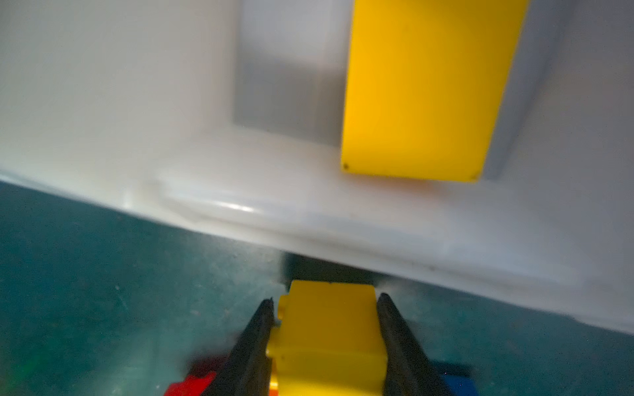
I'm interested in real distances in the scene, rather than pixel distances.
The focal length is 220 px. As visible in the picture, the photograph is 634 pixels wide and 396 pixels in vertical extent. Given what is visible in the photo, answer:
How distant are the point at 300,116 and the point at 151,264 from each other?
0.106 meters

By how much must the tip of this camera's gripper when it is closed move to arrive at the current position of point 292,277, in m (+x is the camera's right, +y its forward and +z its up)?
(-0.011, 0.015, 0.008)

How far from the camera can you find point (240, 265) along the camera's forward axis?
110 mm

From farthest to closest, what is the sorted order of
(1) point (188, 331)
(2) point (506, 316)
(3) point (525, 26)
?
(1) point (188, 331), (2) point (506, 316), (3) point (525, 26)

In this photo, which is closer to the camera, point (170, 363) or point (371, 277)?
point (371, 277)

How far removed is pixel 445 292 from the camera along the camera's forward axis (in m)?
0.104

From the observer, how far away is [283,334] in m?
0.076

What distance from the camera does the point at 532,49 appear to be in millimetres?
70

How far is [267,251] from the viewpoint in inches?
4.17

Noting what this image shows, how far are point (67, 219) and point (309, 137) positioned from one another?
0.424 feet

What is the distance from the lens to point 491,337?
0.359 feet

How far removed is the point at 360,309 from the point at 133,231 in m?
0.112

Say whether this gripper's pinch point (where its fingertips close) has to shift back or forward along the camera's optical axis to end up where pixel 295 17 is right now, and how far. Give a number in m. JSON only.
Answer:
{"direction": "back", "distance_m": 0.023}

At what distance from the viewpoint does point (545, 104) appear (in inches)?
2.83

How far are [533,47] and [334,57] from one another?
2.47 inches

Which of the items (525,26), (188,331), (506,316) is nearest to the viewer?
(525,26)

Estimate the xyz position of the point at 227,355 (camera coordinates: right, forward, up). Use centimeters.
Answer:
(-5.3, 13.1, -9.4)

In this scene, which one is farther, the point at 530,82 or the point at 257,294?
the point at 257,294

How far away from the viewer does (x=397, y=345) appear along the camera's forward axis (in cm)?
6.9

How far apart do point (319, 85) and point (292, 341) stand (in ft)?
0.267

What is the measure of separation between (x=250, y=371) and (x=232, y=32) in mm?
101

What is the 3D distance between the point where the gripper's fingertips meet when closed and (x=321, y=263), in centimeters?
1.9

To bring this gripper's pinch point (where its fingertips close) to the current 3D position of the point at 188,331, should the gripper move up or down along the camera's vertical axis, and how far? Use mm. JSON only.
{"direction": "down", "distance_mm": 28}

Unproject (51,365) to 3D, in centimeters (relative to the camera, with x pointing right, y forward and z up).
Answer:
(-17.7, 14.9, -11.3)

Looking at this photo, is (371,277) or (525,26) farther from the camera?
(371,277)

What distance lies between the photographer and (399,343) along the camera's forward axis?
6.9cm

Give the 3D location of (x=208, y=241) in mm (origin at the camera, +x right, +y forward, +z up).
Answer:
(-52, 107, -25)
